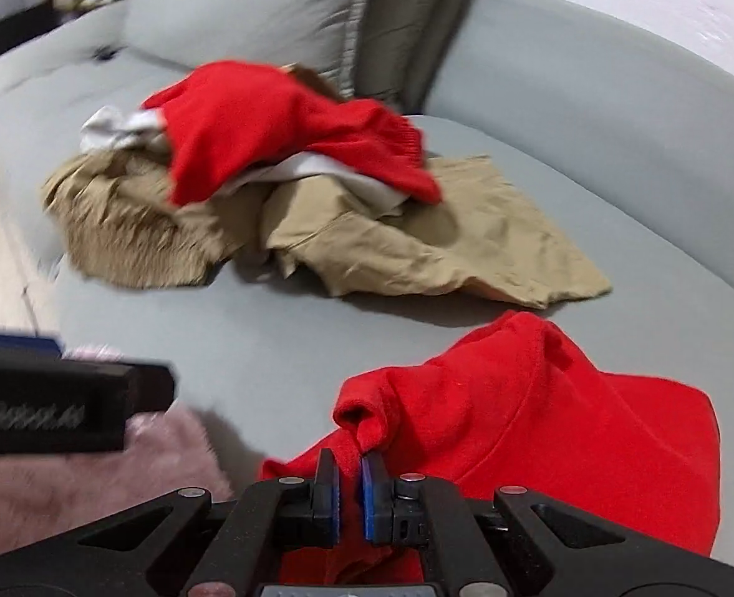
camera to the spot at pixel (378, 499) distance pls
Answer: 3.9 inches from the camera.
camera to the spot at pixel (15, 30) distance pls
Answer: 62.3 inches from the camera.
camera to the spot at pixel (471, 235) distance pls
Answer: 16.3 inches from the camera.
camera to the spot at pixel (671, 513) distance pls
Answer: 7.2 inches from the camera.
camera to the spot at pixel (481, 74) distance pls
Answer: 27.1 inches from the camera.
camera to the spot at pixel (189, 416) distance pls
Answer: 7.9 inches from the camera.
